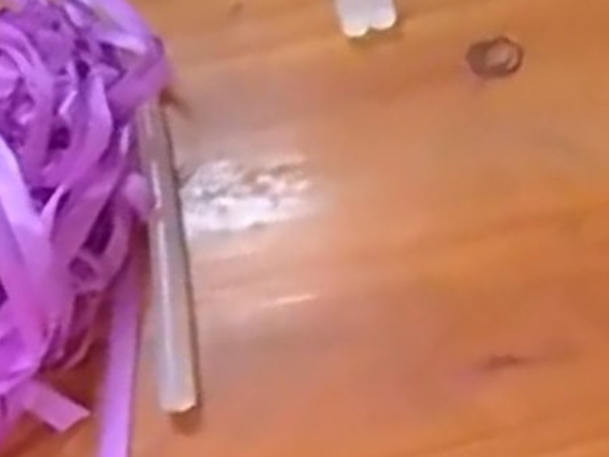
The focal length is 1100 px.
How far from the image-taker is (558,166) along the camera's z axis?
1.310 feet

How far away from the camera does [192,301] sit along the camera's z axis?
39.0 cm

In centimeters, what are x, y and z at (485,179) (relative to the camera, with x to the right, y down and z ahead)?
(6.5, -1.8, 39.9)

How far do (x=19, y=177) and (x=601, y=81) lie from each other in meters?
0.220

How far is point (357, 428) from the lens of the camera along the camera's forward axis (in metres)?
0.354

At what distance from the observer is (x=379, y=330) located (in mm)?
372

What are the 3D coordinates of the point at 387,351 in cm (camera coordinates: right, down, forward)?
(2.8, 4.1, 36.7)

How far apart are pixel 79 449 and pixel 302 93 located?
6.61 inches

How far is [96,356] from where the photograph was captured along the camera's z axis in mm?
388

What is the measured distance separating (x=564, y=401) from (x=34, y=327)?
172 millimetres

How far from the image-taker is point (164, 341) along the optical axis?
382 mm

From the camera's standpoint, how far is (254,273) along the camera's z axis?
1.291 feet

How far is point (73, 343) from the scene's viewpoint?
0.387 metres

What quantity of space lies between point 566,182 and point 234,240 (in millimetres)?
122

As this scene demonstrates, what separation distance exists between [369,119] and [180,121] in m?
0.082

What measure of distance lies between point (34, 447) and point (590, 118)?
23.2cm

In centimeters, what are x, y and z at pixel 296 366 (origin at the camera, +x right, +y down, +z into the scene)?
(-0.3, 4.6, 37.0)

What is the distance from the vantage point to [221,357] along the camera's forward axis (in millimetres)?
376
